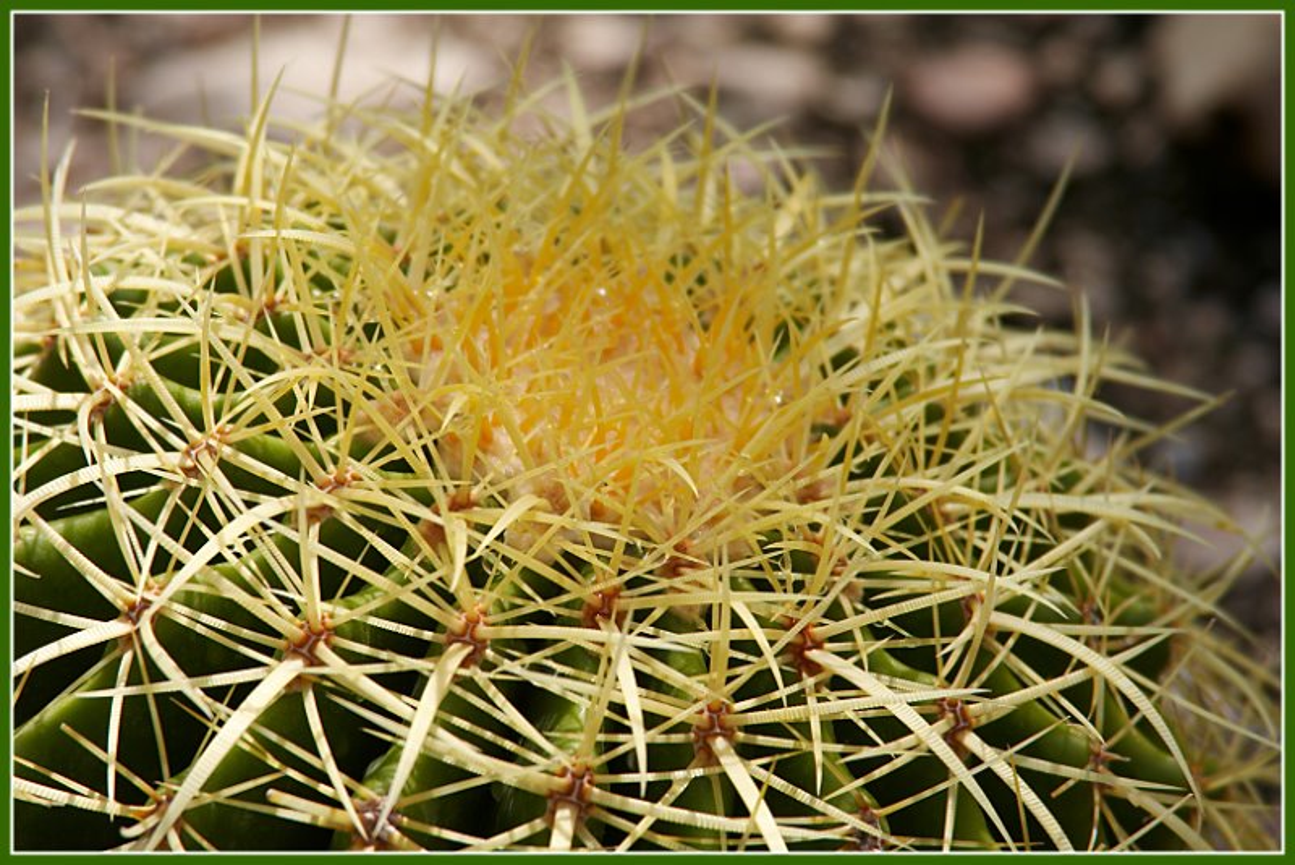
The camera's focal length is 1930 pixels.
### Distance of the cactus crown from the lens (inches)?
about 15.8 inches

